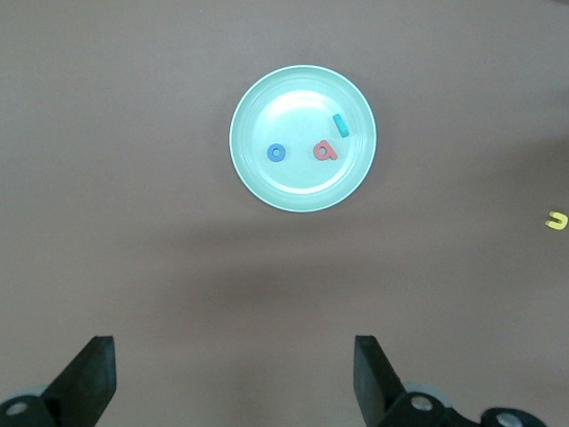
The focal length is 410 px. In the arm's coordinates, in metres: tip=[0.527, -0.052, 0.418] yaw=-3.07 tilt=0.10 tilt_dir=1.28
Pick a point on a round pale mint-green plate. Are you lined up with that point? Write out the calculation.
Round pale mint-green plate: at (298, 106)
Spot straight below the gripper: (264, 183)
Offset right in the picture ~ 0.048 m
Offset up in the picture ~ 0.106 m
Picture right, in the arm's axes = (cos(yaw), sin(yaw)) = (cos(-3.07), sin(-3.07)) = (-0.997, -0.072)
Picture up, in the arm's axes = (-sin(yaw), cos(yaw)) = (0.072, -0.997)
Move = offset right * picture right + offset up * picture up = 0.048 * (-0.997, -0.072) + 0.106 * (0.072, -0.997) = (-0.040, -0.109) m
Target = tip + move = (0.527, -0.052) + (-0.040, -0.109) = (0.487, -0.161) m
Distance to move = sqrt((-0.040)**2 + (-0.109)**2) = 0.116 m
Lined up (within 0.02 m)? 0.116 >= 0.02, so no
